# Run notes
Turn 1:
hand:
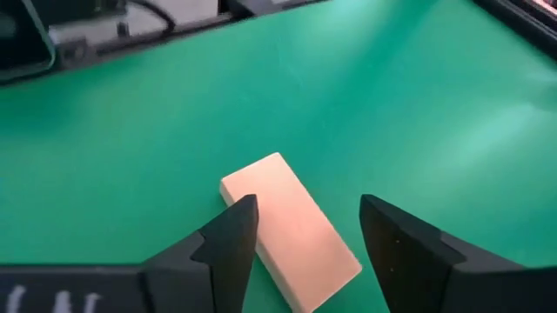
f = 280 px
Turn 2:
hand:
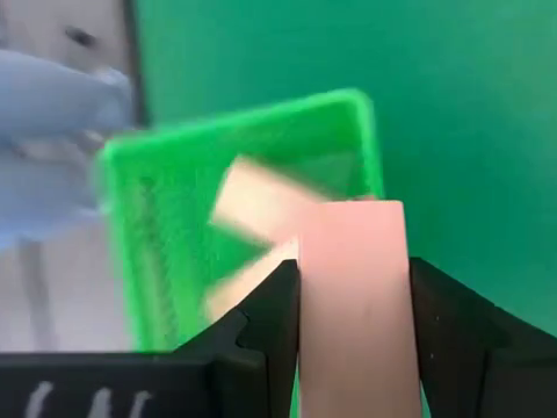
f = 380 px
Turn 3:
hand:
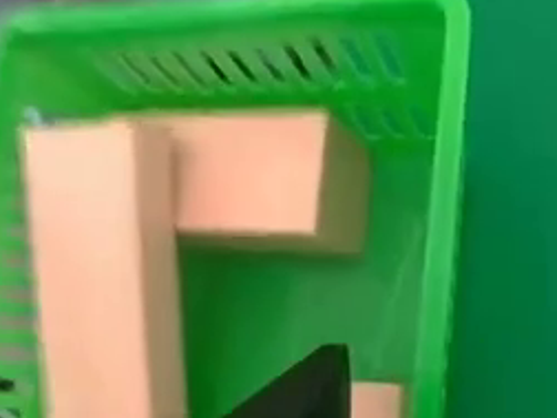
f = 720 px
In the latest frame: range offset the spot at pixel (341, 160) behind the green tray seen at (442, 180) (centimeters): 5.4
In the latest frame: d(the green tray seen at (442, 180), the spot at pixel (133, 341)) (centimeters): 9.0
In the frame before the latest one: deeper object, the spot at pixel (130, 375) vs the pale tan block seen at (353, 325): pale tan block seen at (353, 325)
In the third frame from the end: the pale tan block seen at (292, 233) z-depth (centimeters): 11.1
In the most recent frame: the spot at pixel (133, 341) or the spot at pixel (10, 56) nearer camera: spot at pixel (133, 341)
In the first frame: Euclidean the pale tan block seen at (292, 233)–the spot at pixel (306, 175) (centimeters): 4.0
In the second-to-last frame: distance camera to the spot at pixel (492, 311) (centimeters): 6.8
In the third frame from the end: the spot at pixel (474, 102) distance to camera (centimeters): 21.2
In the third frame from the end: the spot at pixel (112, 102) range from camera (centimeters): 13.6
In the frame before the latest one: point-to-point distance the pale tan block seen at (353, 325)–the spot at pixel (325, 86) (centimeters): 13.3
